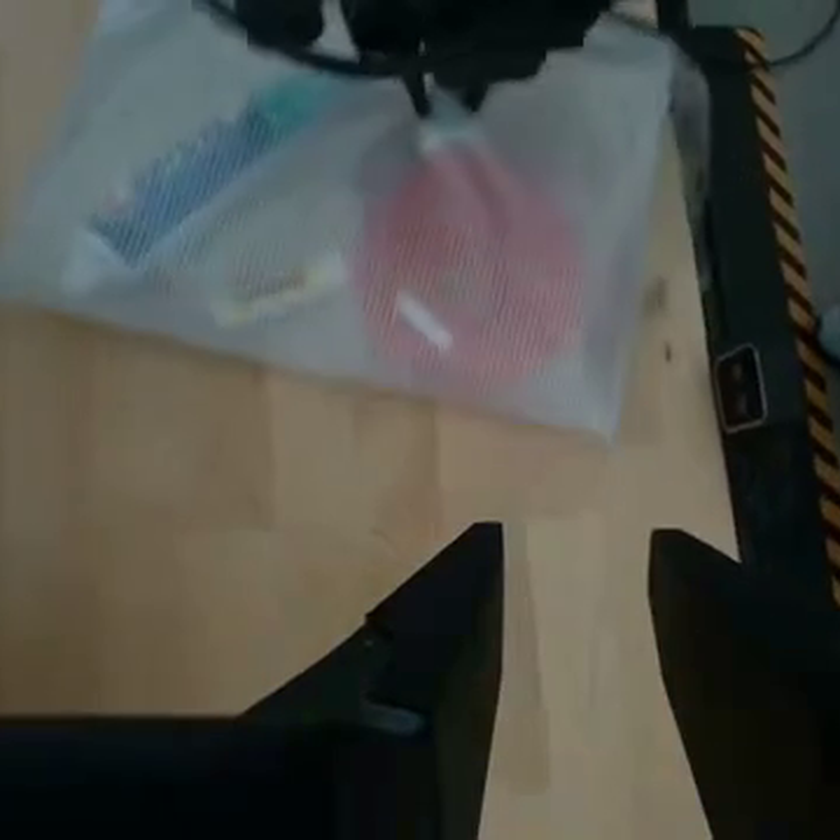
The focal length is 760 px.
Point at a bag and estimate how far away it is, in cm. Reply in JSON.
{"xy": [271, 222], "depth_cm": 40.6}
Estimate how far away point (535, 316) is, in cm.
42.0
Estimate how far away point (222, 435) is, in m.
0.383
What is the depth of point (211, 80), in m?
0.413
